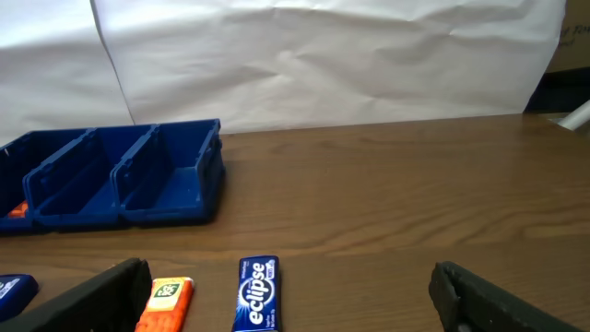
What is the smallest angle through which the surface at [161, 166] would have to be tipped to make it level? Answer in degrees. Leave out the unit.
88
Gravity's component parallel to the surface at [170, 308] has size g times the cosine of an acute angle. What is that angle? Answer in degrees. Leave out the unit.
86
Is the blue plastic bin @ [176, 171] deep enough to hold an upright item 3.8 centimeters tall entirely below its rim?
Yep.
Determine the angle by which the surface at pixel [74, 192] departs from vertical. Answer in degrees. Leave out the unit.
3
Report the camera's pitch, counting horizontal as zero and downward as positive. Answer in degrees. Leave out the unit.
30
